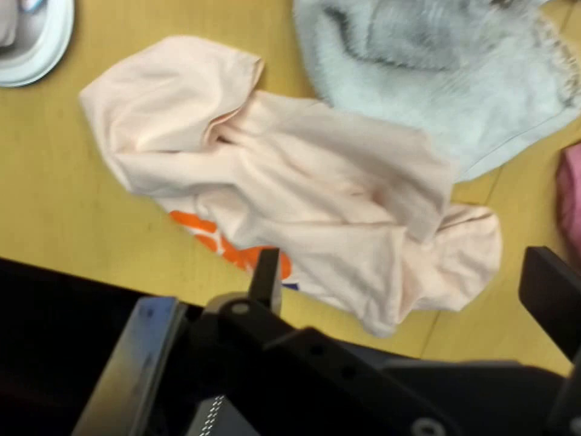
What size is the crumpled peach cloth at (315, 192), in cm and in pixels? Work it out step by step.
Actual size ≈ 36.1 cm
Endpoints: (94, 80), (489, 280)
Size in the image = √((489 − 94)² + (280 − 80)²) = 443 px
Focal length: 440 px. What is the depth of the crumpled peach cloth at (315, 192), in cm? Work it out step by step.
Distance = focal length × actual size / size in the image = 440 × 36.1 / 443 = 35.9 cm
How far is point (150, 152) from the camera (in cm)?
35.0
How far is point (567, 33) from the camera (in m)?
0.294
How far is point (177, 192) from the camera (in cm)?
37.5
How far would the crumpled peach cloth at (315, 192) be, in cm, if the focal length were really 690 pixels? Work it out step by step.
Distance = focal length × actual size / size in the image = 690 × 36.1 / 443 = 56.2 cm
